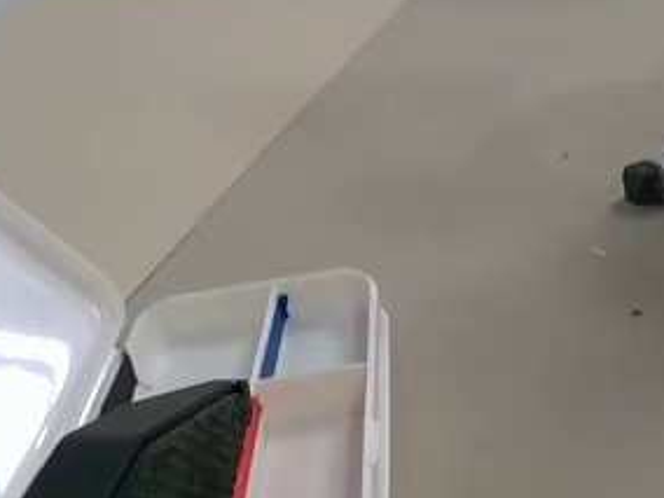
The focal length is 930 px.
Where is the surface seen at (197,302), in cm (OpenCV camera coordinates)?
(-4.6, 2.0, 33.4)

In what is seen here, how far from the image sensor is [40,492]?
0.074 m

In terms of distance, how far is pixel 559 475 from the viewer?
0.788ft

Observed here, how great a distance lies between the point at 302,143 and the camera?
509 millimetres

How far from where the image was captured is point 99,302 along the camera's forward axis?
29.6 cm

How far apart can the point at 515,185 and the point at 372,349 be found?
15.8 centimetres

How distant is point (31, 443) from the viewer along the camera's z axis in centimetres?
24.9

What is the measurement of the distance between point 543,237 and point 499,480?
14.2cm

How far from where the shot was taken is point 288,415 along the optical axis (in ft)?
0.922

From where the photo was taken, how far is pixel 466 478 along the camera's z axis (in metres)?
0.249

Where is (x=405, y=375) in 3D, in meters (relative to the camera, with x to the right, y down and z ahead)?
(0.024, 0.042, 0.300)

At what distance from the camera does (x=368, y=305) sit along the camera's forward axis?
312 mm

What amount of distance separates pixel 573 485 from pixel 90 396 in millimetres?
140

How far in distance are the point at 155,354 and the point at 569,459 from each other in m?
0.154

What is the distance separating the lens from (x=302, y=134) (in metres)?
0.520

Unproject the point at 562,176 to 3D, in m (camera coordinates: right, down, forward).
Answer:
(0.103, -0.033, 0.410)

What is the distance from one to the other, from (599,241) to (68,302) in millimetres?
192
